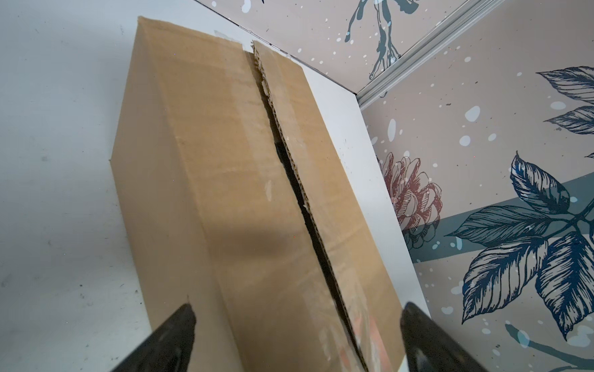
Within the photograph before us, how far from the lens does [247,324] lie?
10.0cm

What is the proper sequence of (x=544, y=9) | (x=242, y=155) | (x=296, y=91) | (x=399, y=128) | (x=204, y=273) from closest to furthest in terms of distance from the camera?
(x=204, y=273) → (x=242, y=155) → (x=296, y=91) → (x=544, y=9) → (x=399, y=128)

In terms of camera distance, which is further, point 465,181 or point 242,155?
point 465,181

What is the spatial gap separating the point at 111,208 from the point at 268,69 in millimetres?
192

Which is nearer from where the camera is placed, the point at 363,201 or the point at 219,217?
the point at 219,217

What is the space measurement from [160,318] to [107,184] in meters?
0.13

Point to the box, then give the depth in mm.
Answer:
[237, 196], 119 mm

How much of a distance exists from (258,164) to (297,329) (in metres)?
0.09

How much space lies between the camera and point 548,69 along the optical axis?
45.0 cm

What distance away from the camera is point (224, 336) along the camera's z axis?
100 millimetres

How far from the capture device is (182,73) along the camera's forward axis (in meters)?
0.12

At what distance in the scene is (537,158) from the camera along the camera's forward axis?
17.91 inches

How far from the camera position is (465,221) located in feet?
1.78

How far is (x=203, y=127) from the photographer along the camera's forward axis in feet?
0.40

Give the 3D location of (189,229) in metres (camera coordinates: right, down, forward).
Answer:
(-0.053, 0.020, 0.111)

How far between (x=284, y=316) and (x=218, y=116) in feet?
0.35

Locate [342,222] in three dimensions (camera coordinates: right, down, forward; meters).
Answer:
(0.033, 0.025, 0.164)

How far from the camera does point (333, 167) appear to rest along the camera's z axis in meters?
0.18

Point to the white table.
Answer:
(45, 161)
